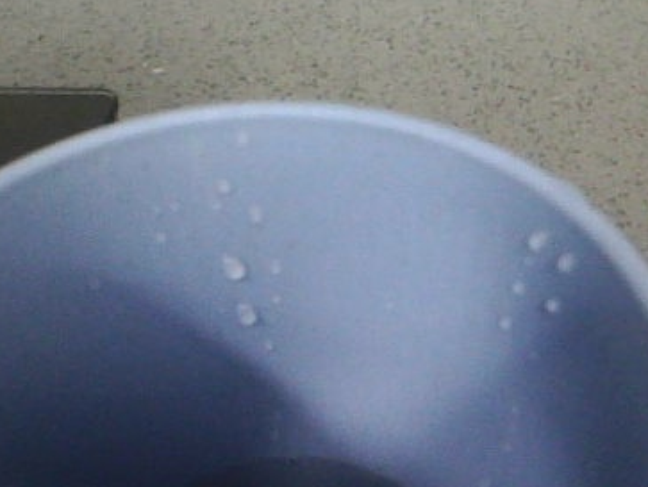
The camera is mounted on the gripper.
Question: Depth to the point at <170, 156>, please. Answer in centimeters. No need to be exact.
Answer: 12 cm.

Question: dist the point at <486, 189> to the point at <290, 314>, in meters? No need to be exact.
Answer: 0.04 m.

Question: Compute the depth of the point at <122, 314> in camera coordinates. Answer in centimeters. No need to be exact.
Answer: 12 cm.

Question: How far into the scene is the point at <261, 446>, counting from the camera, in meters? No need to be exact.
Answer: 0.14 m.

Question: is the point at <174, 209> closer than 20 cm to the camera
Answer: Yes.

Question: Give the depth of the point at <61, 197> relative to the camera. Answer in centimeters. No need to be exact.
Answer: 11 cm.

